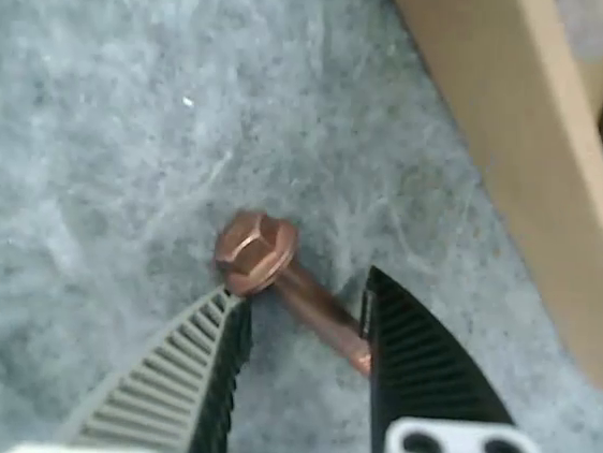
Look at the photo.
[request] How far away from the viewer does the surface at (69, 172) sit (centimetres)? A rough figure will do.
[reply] 10
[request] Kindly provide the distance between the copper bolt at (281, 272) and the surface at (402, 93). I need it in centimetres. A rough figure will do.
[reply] 5
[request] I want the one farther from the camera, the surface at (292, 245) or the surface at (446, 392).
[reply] surface at (292, 245)
